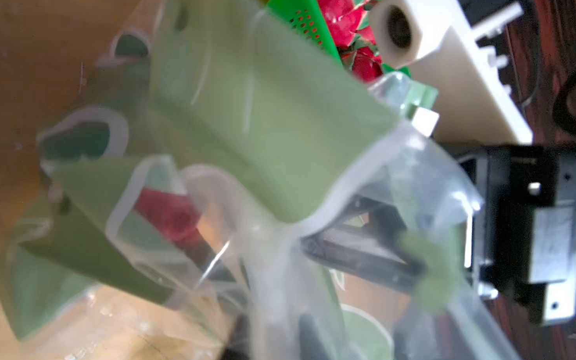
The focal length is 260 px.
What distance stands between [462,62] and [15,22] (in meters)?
0.263

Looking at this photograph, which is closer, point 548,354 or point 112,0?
point 112,0

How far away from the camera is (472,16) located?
117 millimetres

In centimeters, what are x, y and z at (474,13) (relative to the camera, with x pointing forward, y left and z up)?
(11.7, -7.8, 6.6)

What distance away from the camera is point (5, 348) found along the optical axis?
0.462ft

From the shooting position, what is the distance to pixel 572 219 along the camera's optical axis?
0.361 ft

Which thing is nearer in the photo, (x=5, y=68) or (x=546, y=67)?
(x=5, y=68)

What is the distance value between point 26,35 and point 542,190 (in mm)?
300

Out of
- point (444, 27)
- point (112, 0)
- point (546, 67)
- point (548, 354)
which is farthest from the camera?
point (548, 354)

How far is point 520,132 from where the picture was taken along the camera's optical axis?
12.1 cm

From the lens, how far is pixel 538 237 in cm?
10.9

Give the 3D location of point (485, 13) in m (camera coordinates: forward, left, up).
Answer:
(0.117, -0.083, 0.066)

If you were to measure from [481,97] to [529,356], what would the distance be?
80.5 centimetres

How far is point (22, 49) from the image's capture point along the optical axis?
0.162 metres

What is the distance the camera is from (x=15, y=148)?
0.506 ft

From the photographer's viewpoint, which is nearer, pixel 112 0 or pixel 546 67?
pixel 112 0

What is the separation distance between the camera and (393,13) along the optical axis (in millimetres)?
120

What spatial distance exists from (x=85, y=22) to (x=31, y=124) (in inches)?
3.44

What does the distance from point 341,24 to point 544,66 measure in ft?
1.531

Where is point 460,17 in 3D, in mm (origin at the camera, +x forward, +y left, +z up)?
(112, -70, 62)

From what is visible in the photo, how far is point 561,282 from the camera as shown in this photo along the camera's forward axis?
0.109 meters

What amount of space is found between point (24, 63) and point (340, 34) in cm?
35.6

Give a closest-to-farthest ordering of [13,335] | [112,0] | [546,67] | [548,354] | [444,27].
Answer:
[444,27] < [13,335] < [112,0] < [546,67] < [548,354]
